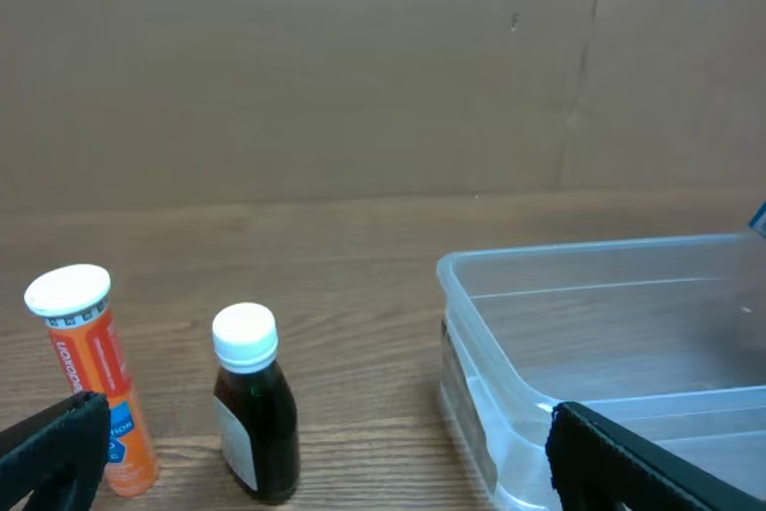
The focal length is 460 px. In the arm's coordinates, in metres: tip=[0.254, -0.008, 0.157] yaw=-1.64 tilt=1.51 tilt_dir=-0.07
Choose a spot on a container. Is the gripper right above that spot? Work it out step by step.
Container: at (627, 327)
Where the gripper would land: below the image
Gap right in the image ≈ 0.223 m
Gap up in the image ≈ 0.203 m
Image right, in the arm's axes = (cos(yaw), sin(yaw)) = (cos(-1.64), sin(-1.64)) = (-0.069, -0.998)
Image up, in the arm's axes = (-sin(yaw), cos(yaw)) = (0.998, -0.069)
Move = gap right × image right + gap up × image up = 0.223 × (-0.069, -0.998) + 0.203 × (0.998, -0.069) = (0.187, -0.237) m
Target = tip + move = (0.254, -0.008) + (0.187, -0.237) = (0.441, -0.245) m
Distance to move = √(0.187² + (-0.237)²) = 0.302 m
Lined up (within 0.02 m)? 0.302 ≥ 0.02, so no
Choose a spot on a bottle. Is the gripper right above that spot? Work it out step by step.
Bottle: at (256, 402)
Where the gripper would land: below the image
Gap right in the image ≈ -0.033 m
Gap up in the image ≈ 0.091 m
Image right, in the arm's axes = (cos(yaw), sin(yaw)) = (cos(-1.64), sin(-1.64)) = (-0.069, -0.998)
Image up, in the arm's axes = (-sin(yaw), cos(yaw)) = (0.998, -0.069)
Move = gap right × image right + gap up × image up = -0.033 × (-0.069, -0.998) + 0.091 × (0.998, -0.069) = (0.093, 0.027) m
Target = tip + move = (0.254, -0.008) + (0.093, 0.027) = (0.347, 0.019) m
Distance to move = √(0.093² + 0.027²) = 0.097 m
Lined up (within 0.02 m)? 0.097 ≥ 0.02, so no
